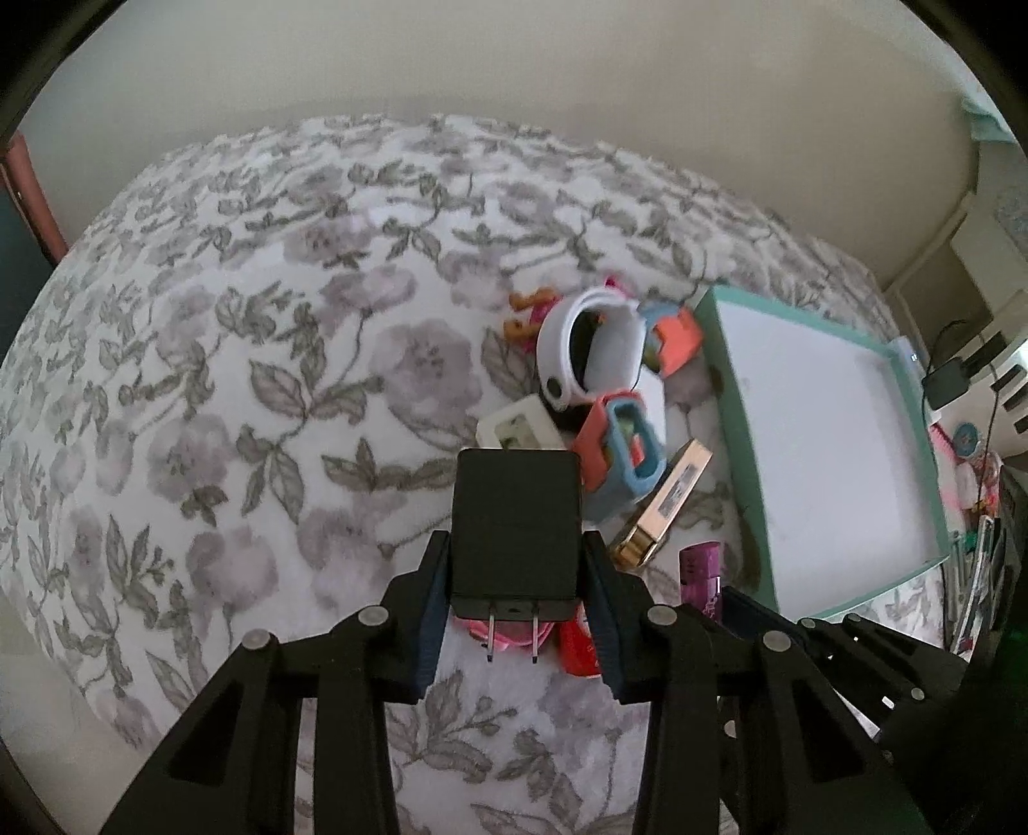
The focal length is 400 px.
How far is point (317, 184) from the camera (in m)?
0.292
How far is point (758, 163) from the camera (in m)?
0.359
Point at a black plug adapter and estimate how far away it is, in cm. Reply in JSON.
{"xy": [515, 537], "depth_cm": 11.5}
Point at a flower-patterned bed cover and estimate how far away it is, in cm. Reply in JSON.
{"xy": [244, 386], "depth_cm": 20.5}
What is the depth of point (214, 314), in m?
0.221
